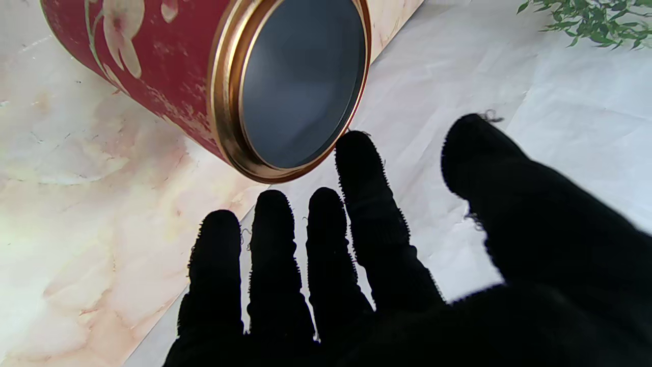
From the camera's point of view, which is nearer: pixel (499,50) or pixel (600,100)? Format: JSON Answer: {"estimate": "pixel (600,100)"}
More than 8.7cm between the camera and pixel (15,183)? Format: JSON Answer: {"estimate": true}
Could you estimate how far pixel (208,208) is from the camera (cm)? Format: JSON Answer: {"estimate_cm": 34.4}
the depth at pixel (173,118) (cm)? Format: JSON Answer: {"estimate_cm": 11.6}
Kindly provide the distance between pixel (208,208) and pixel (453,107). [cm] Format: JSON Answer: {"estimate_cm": 37.0}
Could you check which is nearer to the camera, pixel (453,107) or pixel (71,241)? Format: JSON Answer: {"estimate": "pixel (71,241)"}
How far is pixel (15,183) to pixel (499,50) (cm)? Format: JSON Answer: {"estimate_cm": 59.7}
